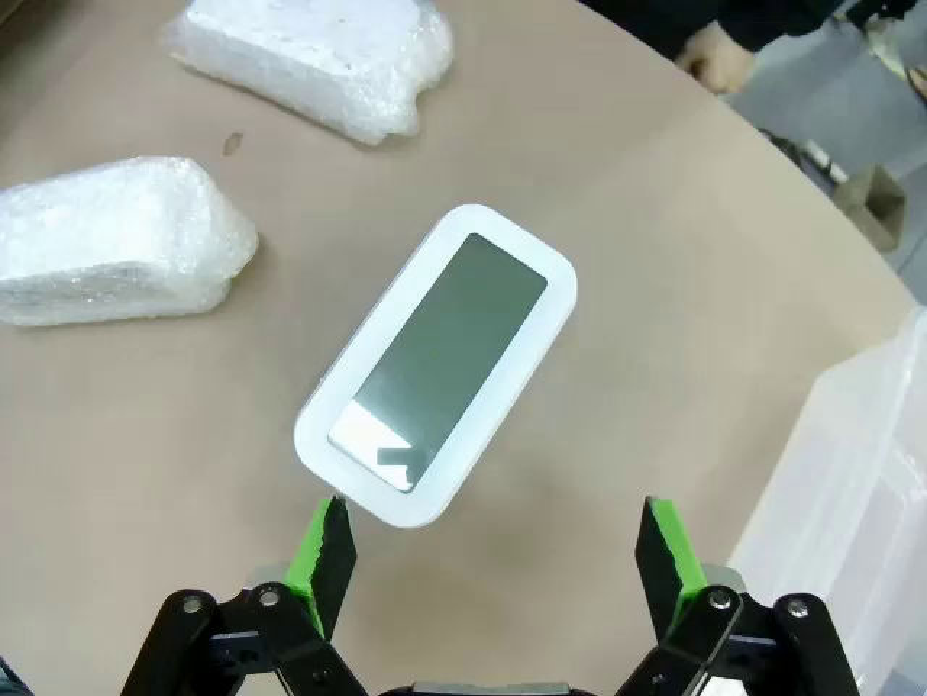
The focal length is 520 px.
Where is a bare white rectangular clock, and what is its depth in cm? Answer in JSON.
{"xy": [403, 413], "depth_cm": 20.4}
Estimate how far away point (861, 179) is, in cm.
123.2
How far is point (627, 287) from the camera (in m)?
0.273
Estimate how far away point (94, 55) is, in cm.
27.0
